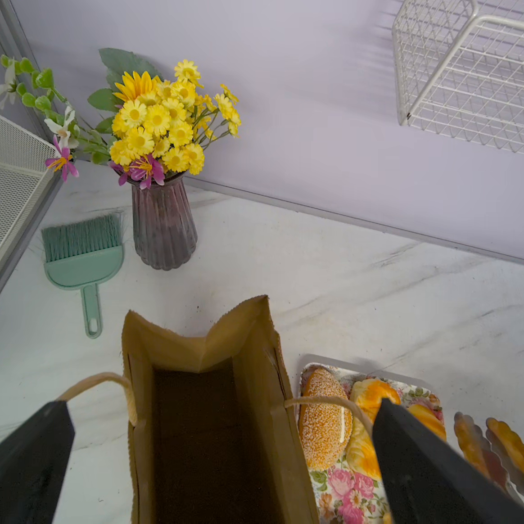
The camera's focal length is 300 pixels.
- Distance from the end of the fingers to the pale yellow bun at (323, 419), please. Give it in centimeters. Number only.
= 36.0
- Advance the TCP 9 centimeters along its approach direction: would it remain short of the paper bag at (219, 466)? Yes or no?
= yes
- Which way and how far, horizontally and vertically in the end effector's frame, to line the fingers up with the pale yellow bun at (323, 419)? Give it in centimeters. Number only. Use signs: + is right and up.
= [11.7, -27.7]
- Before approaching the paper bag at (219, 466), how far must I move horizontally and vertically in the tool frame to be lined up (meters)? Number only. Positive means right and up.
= [-0.019, -0.313]
